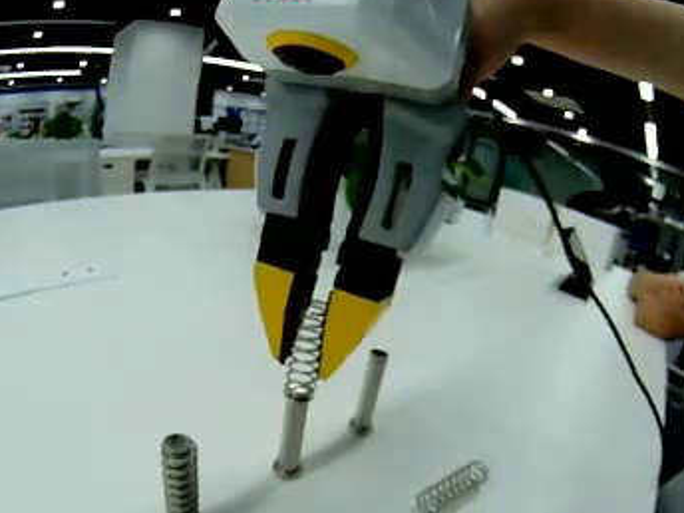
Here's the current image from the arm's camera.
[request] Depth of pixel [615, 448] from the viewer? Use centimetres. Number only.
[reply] 29.0
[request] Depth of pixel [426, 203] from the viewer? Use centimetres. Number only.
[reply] 16.0
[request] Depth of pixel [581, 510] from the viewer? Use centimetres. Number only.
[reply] 21.5
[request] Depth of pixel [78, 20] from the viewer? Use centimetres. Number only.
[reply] 411.5
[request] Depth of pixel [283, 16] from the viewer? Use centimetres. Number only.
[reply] 10.5
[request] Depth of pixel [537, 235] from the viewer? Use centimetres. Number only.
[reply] 134.9
